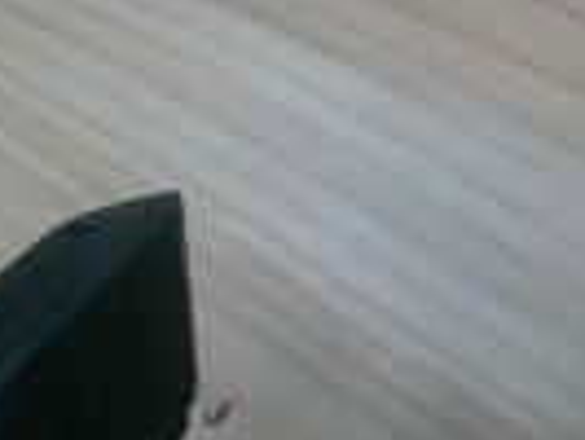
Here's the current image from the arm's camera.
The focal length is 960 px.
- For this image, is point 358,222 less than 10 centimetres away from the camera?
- No
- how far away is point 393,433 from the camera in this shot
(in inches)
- That's 5.3 inches.
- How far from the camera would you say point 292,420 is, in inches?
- Close to 5.4 inches.
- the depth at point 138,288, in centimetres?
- Roughly 8.6 centimetres from the viewpoint.
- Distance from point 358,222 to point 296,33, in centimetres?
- It's about 4.2 centimetres.
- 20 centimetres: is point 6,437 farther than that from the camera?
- No
